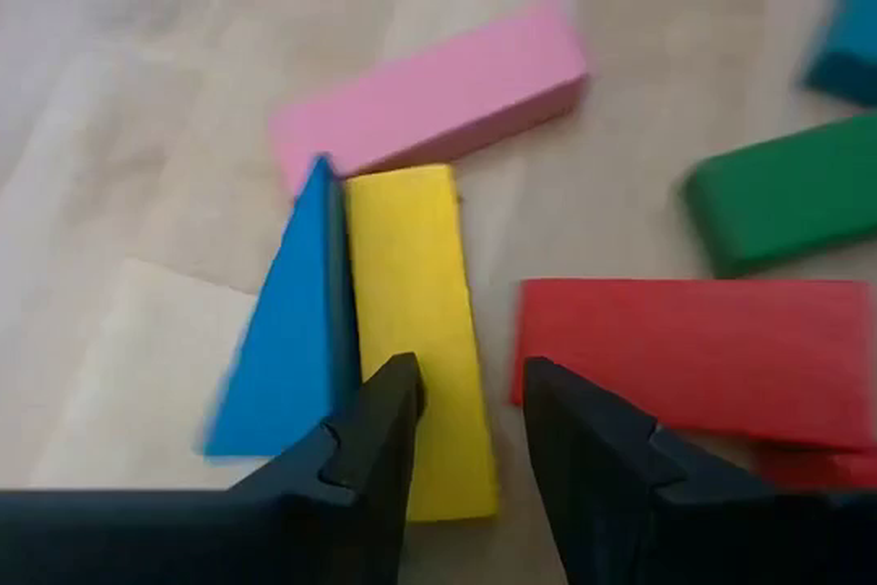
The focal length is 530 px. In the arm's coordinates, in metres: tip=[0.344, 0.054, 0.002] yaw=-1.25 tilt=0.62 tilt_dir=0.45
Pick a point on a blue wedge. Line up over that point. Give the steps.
Blue wedge: at (289, 343)
Going straight down, the gripper lands at: (463, 389)
Error right in the picture ≈ -0.031 m
Error up in the picture ≈ 0.007 m
Picture right, in the arm's axes = (cos(yaw), sin(yaw)) = (cos(-1.25), sin(-1.25)) = (0.315, -0.949)
Picture up, in the arm's axes = (-sin(yaw), cos(yaw)) = (0.949, 0.315)
Move = error right × picture right + error up × picture up = -0.031 × (0.315, -0.949) + 0.007 × (0.949, 0.315) = (-0.003, 0.032) m
Target = tip + move = (0.344, 0.054) + (-0.003, 0.032) = (0.341, 0.086) m
Distance to move = √((-0.003)² + 0.032²) = 0.032 m
Lined up before moving (within 0.02 m)? 0.032 ≥ 0.02, so no
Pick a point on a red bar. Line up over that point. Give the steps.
Red bar: at (695, 358)
Going straight down, the gripper lands at: (463, 389)
Error right in the picture ≈ 0.045 m
Error up in the picture ≈ 0.005 m
Picture right, in the arm's axes = (cos(yaw), sin(yaw)) = (cos(-1.25), sin(-1.25)) = (0.315, -0.949)
Picture up, in the arm's axes = (-sin(yaw), cos(yaw)) = (0.949, 0.315)
Move = error right × picture right + error up × picture up = 0.045 × (0.315, -0.949) + 0.005 × (0.949, 0.315) = (0.019, -0.041) m
Target = tip + move = (0.344, 0.054) + (0.019, -0.041) = (0.363, 0.013) m
Distance to move = √(0.019² + (-0.041)²) = 0.045 m
Lined up before moving (within 0.02 m)? 0.045 ≥ 0.02, so no
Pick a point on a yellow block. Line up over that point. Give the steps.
Yellow block: at (411, 327)
Going straight down, the gripper lands at: (463, 389)
Error right in the picture ≈ -0.010 m
Error up in the picture ≈ 0.013 m
Picture right, in the arm's axes = (cos(yaw), sin(yaw)) = (cos(-1.25), sin(-1.25)) = (0.315, -0.949)
Picture up, in the arm's axes = (-sin(yaw), cos(yaw)) = (0.949, 0.315)
Move = error right × picture right + error up × picture up = -0.010 × (0.315, -0.949) + 0.013 × (0.949, 0.315) = (0.009, 0.014) m
Target = tip + move = (0.344, 0.054) + (0.009, 0.014) = (0.353, 0.068) m
Distance to move = √(0.009² + 0.014²) = 0.017 m
Lined up before moving (within 0.02 m)? 0.017 < 0.02, so yes
